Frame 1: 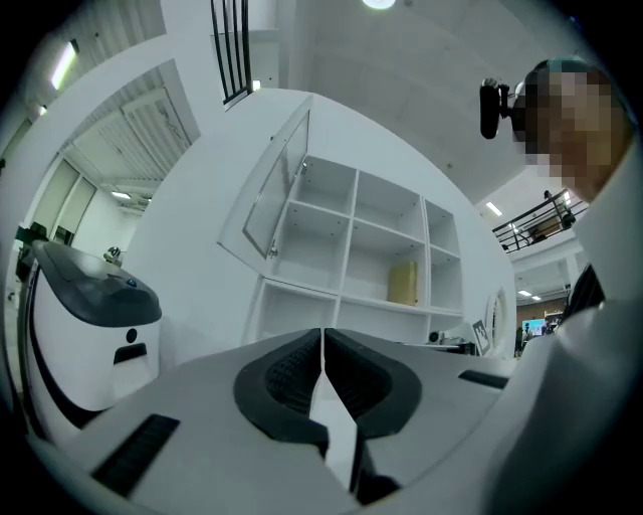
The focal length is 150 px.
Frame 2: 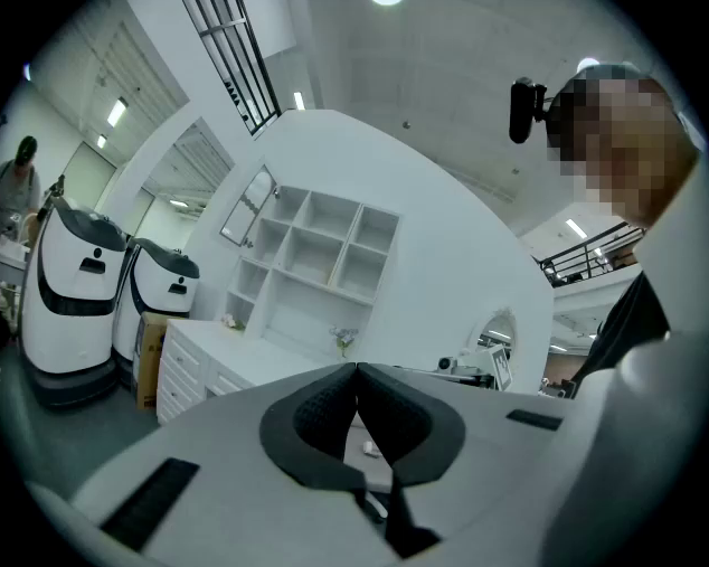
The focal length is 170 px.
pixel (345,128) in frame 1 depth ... 124.4 cm
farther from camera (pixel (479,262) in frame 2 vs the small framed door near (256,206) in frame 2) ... Pixel (479,262) in frame 2
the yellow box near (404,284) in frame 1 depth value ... 69.4 cm
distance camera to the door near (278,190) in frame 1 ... 43.7 cm
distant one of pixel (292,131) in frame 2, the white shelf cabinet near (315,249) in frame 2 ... Pixel (292,131) in frame 2
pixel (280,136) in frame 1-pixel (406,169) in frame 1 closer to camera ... Pixel (280,136) in frame 1
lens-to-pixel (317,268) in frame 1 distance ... 79.0 cm
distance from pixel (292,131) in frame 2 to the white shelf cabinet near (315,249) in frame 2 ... 187.5 cm
